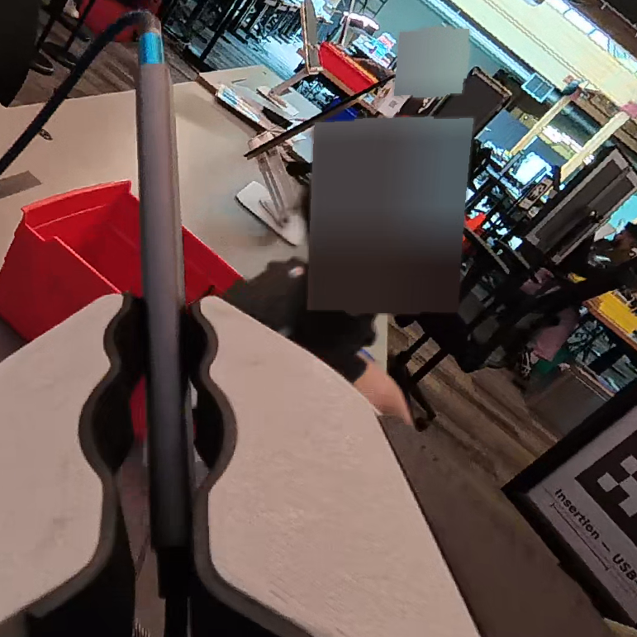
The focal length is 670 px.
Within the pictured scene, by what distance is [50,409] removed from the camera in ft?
0.29

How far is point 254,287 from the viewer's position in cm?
38.8

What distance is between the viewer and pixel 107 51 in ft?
14.37

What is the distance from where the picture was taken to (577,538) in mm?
991

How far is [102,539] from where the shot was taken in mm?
71

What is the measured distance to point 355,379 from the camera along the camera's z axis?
37.7 centimetres

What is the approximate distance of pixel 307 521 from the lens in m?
0.08

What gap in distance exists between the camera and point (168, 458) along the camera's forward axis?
114 mm

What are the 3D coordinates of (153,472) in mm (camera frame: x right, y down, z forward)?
(-30, 28, 114)

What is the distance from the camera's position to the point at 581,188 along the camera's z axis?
204.2cm
